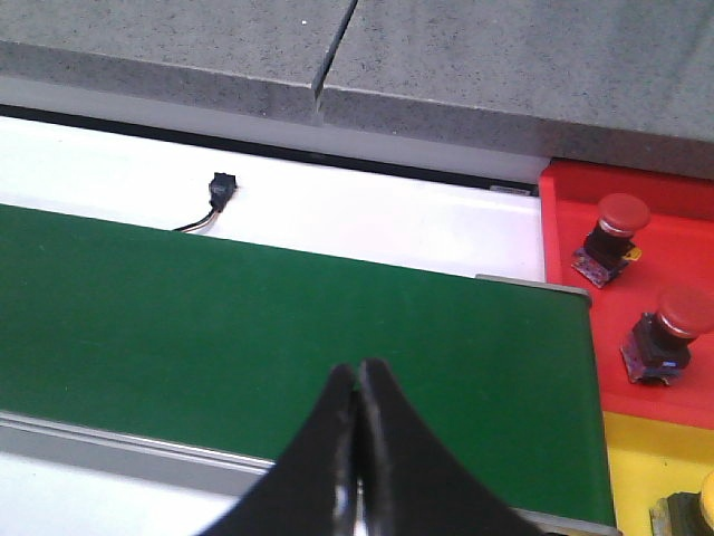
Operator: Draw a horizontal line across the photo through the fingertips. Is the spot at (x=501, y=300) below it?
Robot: No
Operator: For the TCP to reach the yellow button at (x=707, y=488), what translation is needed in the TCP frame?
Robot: 0.180 meters to the right, then 0.143 meters down, then 0.130 meters forward
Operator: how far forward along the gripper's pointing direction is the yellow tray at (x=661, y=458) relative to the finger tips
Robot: 0.204 meters
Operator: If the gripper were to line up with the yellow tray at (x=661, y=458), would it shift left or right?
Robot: Right
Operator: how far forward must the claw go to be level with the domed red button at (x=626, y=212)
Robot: 0.304 meters
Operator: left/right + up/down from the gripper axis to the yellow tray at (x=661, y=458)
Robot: 0.201 meters to the right, then 0.187 meters down
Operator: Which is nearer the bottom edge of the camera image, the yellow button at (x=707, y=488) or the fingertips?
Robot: The yellow button at (x=707, y=488)
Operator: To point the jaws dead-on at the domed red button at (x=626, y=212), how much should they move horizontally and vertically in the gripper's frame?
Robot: 0.199 meters to the right, then 0.045 meters down
